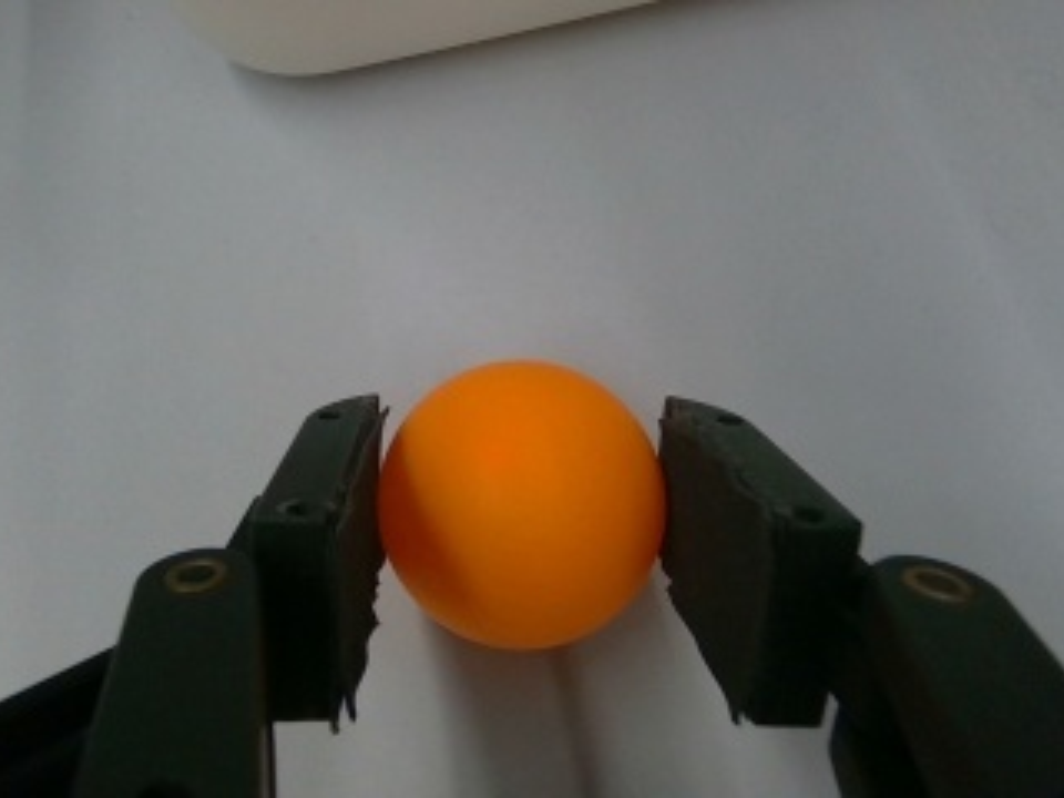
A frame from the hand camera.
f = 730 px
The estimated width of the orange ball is 34 mm.
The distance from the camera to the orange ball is 79 mm.
